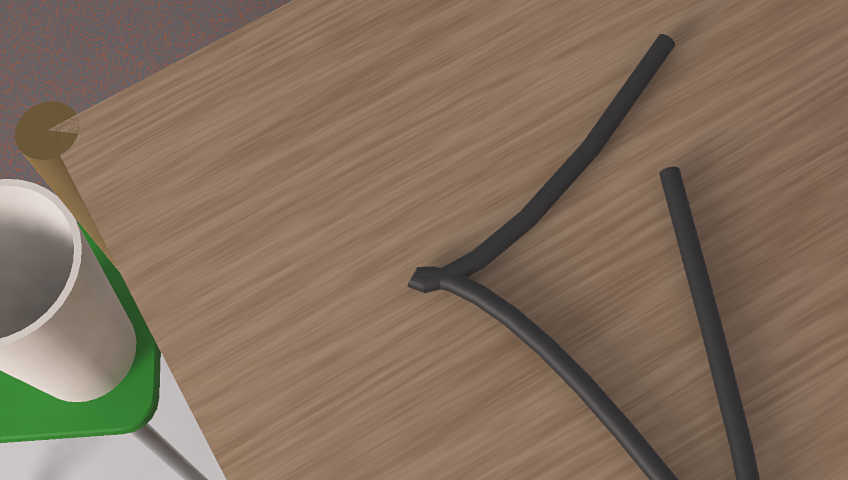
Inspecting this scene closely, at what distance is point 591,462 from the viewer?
332mm

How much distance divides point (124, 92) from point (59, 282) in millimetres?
224

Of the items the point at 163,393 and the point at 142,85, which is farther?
the point at 163,393

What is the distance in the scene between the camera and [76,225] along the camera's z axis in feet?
1.66

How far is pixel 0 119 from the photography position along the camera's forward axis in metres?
1.88

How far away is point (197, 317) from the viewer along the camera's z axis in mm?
357

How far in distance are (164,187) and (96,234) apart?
6.9cm

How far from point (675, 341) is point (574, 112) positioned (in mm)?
74

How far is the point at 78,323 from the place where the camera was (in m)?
0.52

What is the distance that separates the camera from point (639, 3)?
384 mm

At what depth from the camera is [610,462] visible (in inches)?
13.05

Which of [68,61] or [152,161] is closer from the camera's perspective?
[152,161]

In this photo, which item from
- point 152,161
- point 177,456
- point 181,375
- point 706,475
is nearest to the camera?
point 706,475

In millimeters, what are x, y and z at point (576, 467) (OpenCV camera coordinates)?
(39, 58, 332)

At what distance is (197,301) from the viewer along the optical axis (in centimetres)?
35.9

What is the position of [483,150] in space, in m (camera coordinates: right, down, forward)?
(0.017, -0.025, 0.370)

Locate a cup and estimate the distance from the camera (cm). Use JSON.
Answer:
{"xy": [83, 315], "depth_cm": 51.8}

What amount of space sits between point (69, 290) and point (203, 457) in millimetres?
344
